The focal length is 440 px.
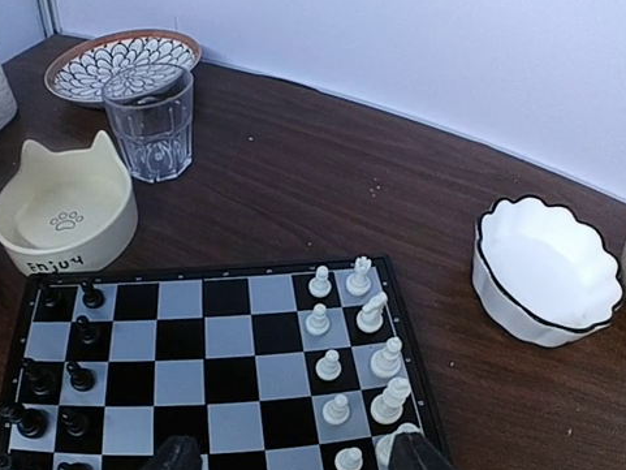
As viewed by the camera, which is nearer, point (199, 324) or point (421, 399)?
point (421, 399)

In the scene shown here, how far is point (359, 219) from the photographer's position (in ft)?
1.280

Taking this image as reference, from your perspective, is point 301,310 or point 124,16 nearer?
point 301,310

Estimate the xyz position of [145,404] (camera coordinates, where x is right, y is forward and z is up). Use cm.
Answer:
(-10.1, 24.2, -10.4)

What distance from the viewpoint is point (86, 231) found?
0.336m

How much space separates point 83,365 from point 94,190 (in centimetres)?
17.9

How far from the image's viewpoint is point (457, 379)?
290mm

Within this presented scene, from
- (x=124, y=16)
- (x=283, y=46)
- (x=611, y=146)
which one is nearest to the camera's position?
(x=611, y=146)

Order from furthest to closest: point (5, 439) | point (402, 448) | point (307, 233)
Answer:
point (307, 233), point (5, 439), point (402, 448)

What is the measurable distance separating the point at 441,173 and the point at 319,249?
172 millimetres

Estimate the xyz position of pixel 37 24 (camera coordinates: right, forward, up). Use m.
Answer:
(-0.517, 0.652, 0.397)

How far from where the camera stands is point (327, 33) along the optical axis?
0.511 meters

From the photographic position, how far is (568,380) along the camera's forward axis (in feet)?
0.958

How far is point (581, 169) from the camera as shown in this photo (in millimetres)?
480

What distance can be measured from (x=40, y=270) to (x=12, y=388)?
0.100 m

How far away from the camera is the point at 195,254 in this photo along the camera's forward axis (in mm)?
346

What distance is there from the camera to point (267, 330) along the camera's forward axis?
0.288 meters

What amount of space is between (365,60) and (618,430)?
47.5 cm

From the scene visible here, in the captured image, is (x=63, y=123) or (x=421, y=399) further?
(x=63, y=123)

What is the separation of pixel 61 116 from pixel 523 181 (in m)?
0.550

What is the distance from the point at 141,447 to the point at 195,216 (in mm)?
206

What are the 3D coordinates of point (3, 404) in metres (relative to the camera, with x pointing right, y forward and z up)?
(-0.184, 0.206, -0.104)

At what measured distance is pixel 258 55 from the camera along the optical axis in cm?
57.0
